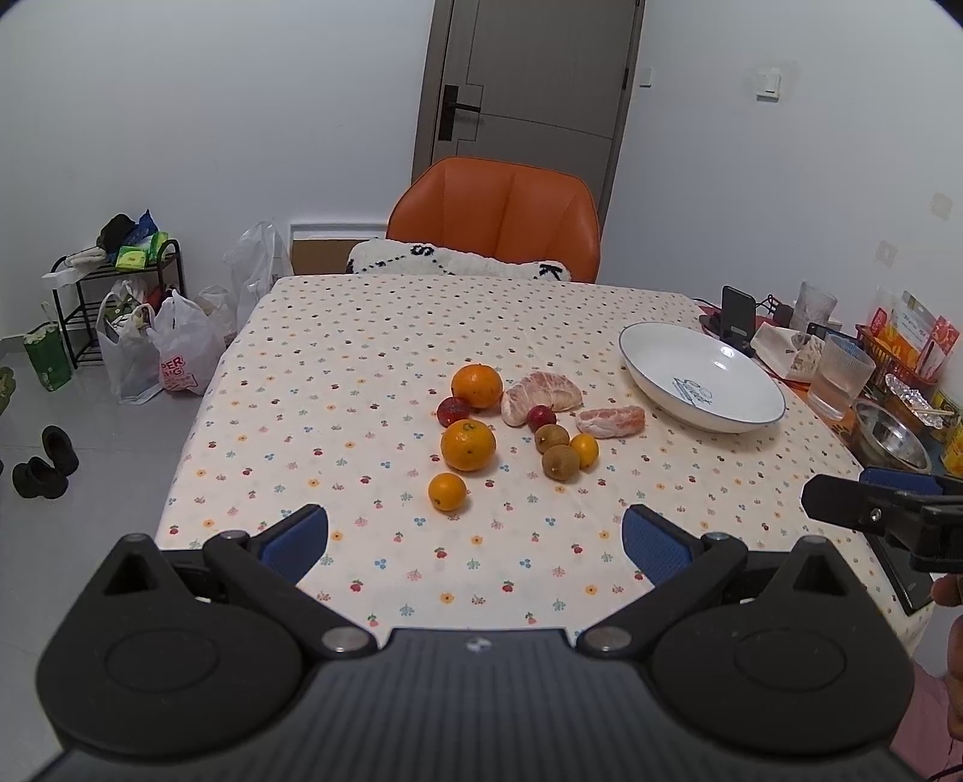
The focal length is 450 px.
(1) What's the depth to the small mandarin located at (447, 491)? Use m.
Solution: About 0.285 m.
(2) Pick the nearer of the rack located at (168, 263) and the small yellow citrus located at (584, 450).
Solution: The small yellow citrus is the nearer one.
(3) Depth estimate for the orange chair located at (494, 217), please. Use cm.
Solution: Roughly 96.8 cm.
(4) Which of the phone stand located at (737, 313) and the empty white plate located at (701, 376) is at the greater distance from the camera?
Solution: I think the phone stand.
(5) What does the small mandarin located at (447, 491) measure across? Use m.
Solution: 0.025 m wide.
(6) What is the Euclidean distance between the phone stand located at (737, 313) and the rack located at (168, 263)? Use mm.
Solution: Close to 1880 mm.
